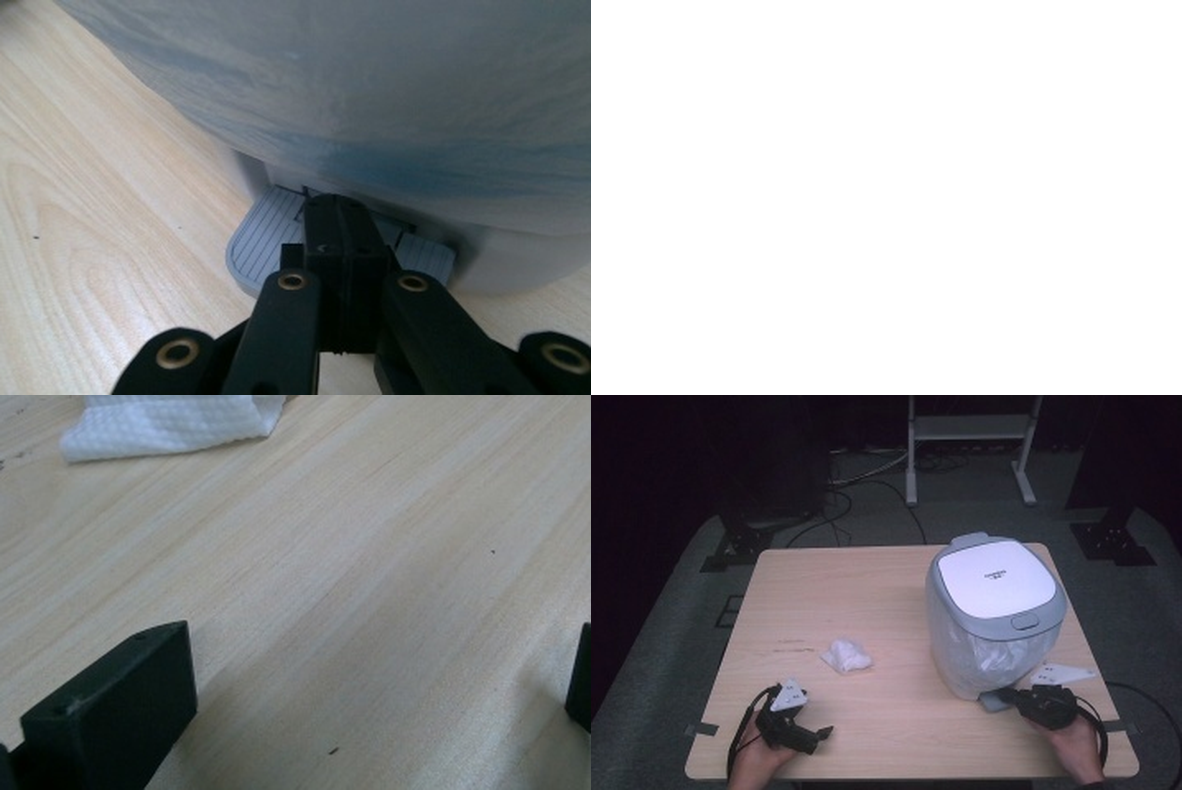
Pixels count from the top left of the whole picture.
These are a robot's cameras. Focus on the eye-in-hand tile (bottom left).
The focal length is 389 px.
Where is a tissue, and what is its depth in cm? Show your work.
Pixel: (168, 423)
Opposite edges: (70, 429), (274, 429)
Apparent span = 274 - 70 = 204 px
True span ≈ 6.9 cm
Distance = focal length · true span / apparent span = 389 · 6.9 / 204 = 13.2 cm
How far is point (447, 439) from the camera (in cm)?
14.3
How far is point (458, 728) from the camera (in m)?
0.096
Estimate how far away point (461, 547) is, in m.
0.121
